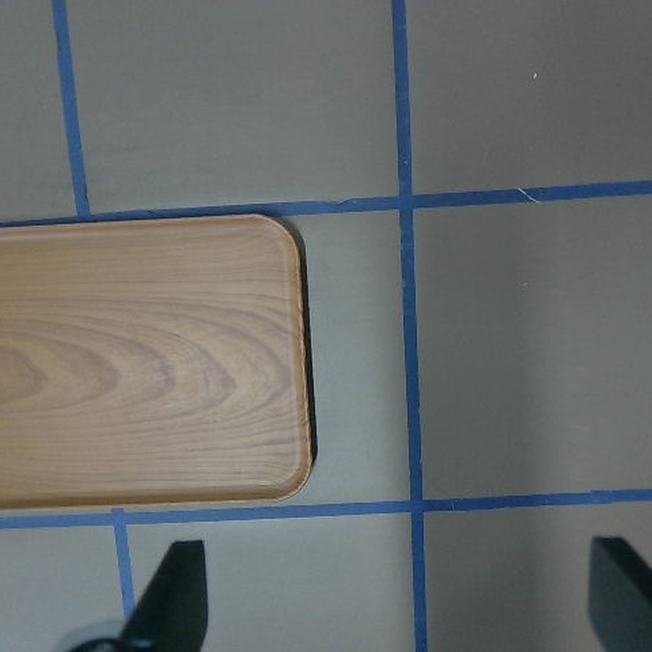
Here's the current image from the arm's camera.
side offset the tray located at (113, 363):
left 196 millimeters
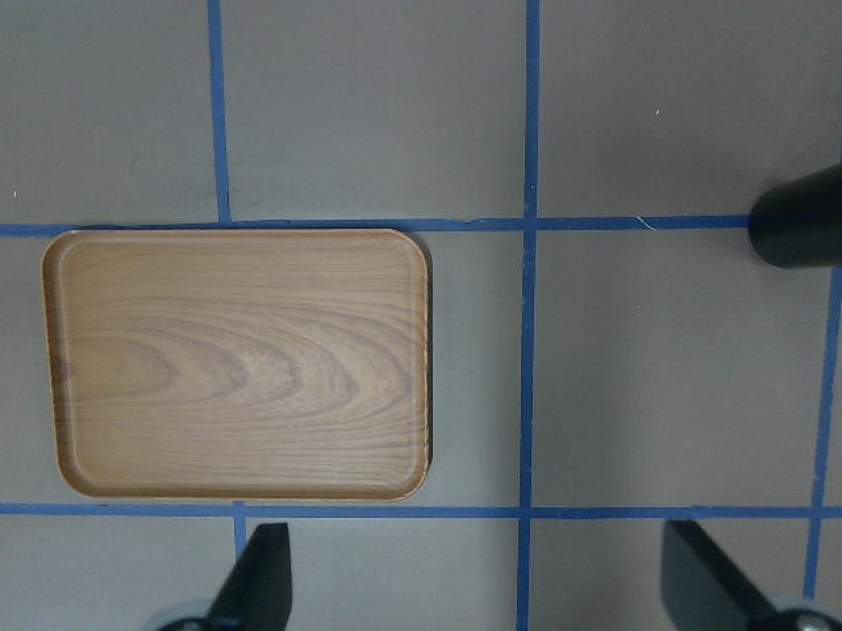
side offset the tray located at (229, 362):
left 176 millimeters
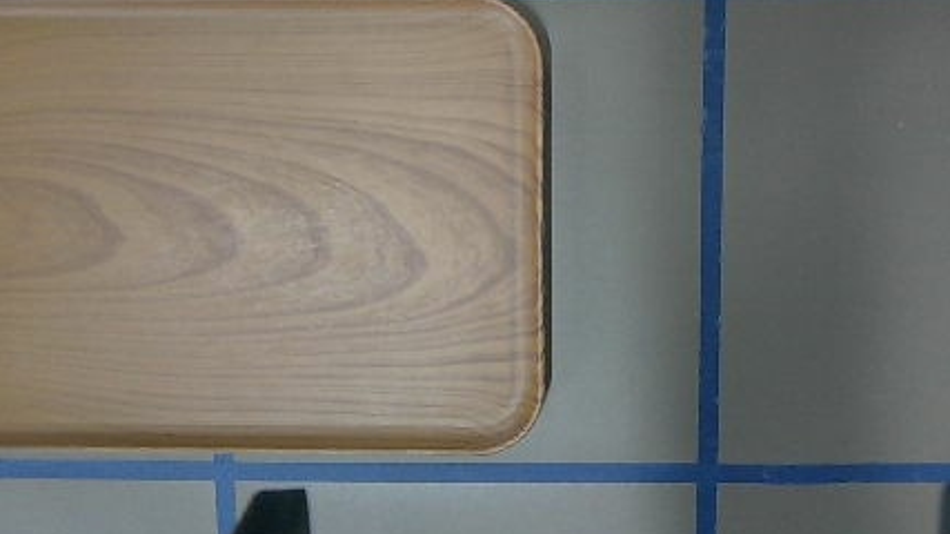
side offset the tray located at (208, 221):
left 176 millimeters
